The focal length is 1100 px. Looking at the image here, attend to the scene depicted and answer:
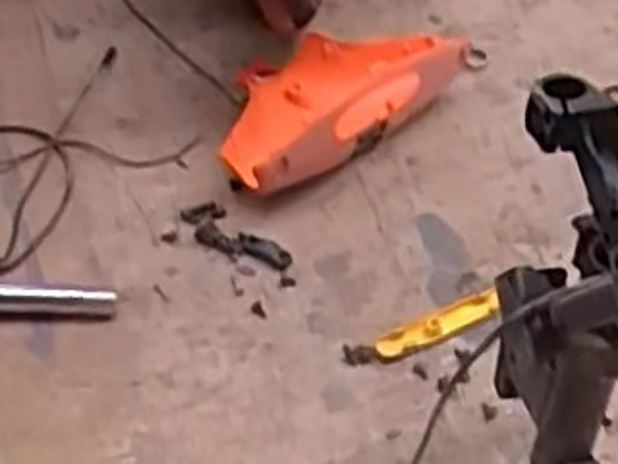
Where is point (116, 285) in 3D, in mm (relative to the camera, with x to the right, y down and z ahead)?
(-182, 50, 1028)

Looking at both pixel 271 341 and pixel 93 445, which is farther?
pixel 271 341

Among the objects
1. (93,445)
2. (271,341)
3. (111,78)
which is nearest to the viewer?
(93,445)

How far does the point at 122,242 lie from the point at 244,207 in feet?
0.434

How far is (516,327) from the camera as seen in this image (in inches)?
22.69

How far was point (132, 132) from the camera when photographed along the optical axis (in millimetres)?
1209

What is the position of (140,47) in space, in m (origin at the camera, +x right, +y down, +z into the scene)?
(-0.194, -0.213, 1.259)

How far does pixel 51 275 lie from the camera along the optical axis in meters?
1.040

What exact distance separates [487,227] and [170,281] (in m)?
0.318

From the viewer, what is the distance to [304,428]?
93.4 centimetres

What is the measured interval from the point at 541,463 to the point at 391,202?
1.227 feet

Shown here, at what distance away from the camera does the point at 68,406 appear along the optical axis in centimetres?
92.6

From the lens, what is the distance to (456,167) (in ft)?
3.756

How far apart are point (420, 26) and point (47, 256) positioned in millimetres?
554

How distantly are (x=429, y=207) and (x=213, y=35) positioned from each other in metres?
0.364

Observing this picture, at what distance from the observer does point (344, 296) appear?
1045mm

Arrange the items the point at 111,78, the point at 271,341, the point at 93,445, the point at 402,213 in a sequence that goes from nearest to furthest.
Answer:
the point at 93,445 < the point at 271,341 < the point at 402,213 < the point at 111,78

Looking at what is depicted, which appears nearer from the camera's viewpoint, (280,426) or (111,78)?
(280,426)

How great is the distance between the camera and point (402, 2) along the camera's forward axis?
1387mm

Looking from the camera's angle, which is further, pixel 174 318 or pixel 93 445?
pixel 174 318

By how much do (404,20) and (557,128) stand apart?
0.697 meters

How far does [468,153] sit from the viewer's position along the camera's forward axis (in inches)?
45.85

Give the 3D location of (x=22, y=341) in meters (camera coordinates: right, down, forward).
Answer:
(-0.260, 0.099, 0.976)
